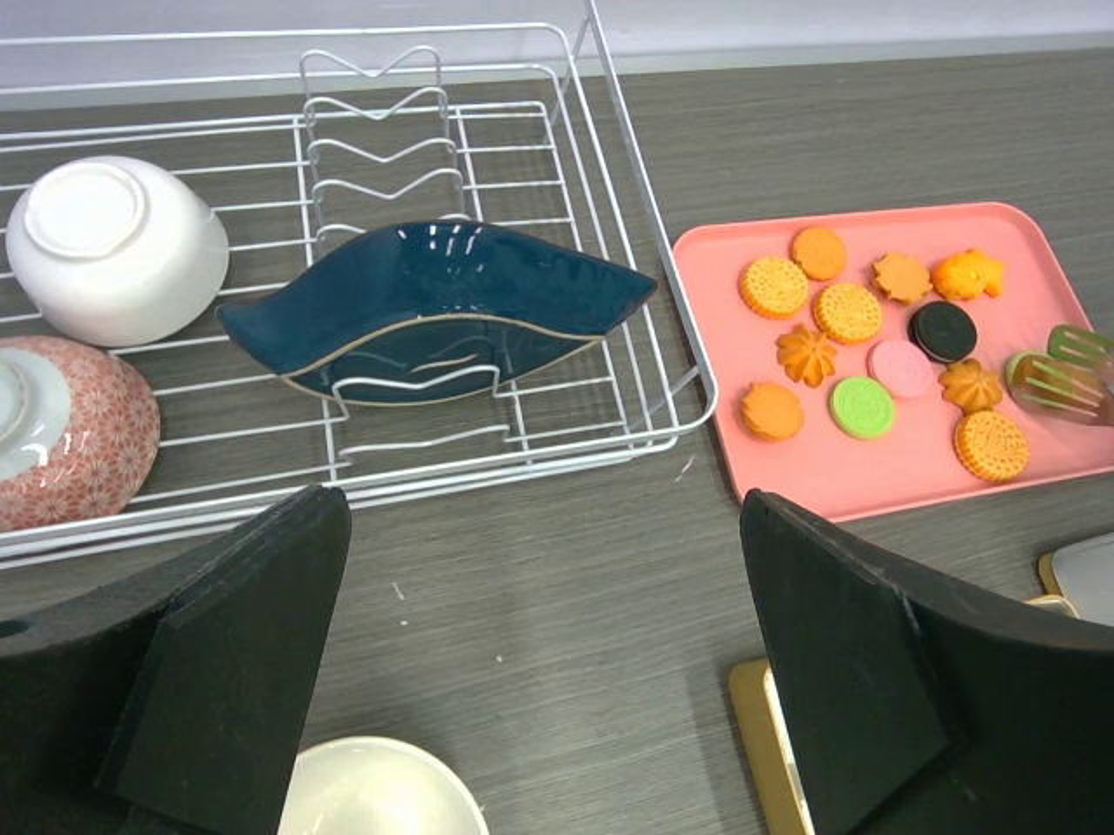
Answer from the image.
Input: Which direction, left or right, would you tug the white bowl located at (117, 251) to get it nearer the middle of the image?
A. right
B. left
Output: A. right
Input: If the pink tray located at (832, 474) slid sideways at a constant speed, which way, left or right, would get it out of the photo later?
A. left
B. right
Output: A. left
